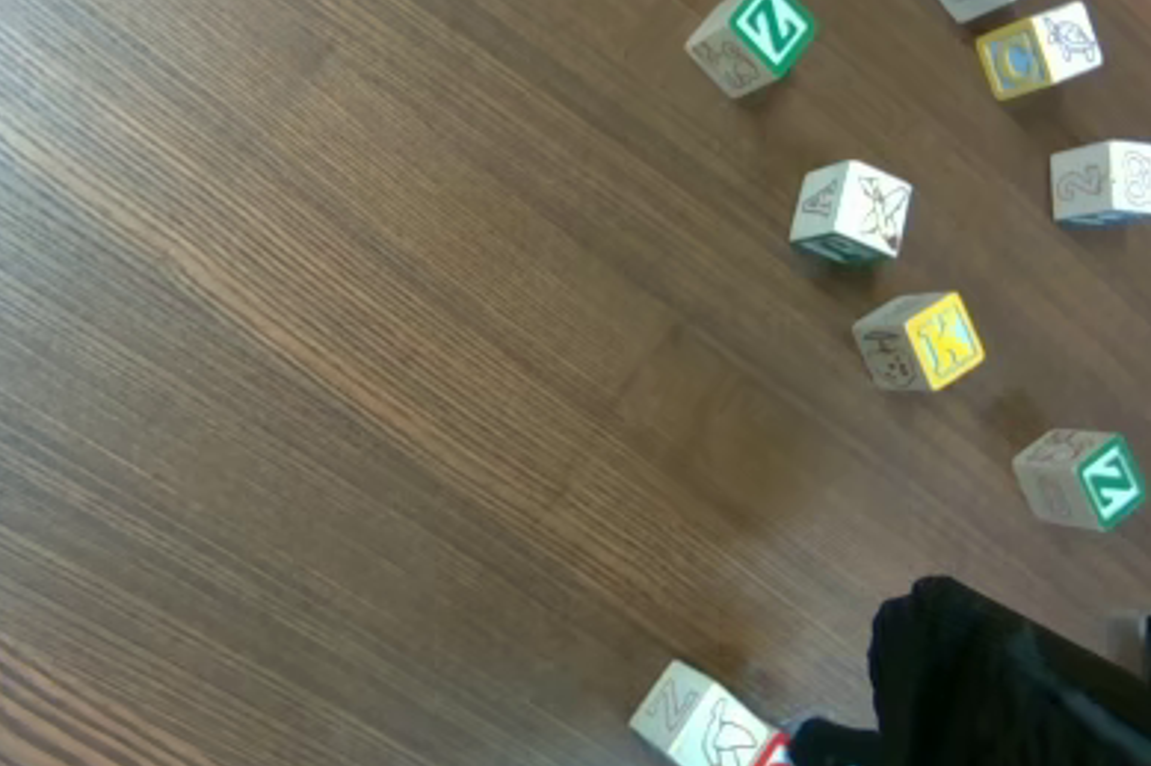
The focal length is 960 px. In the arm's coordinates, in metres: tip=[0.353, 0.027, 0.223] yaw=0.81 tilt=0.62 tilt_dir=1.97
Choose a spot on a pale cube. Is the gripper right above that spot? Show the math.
Pale cube: pixel (853, 205)
Where the gripper would land: (238, 464)
Offset right in the picture ≈ 0.224 m
Offset up in the picture ≈ 0.097 m
Picture right, in the arm's axes = (cos(yaw), sin(yaw)) = (cos(0.81), sin(0.81)) = (0.689, 0.724)
Picture up, in the arm's axes = (-sin(yaw), cos(yaw)) = (-0.724, 0.689)
Move = offset right × picture right + offset up × picture up = 0.224 × (0.689, 0.724) + 0.097 × (-0.724, 0.689) = (0.084, 0.229) m
Target = tip + move = (0.353, 0.027) + (0.084, 0.229) = (0.437, 0.256) m
Distance to move = √(0.084² + 0.229²) = 0.244 m
Lined up (within 0.02 m)? 0.244 ≥ 0.02, so no
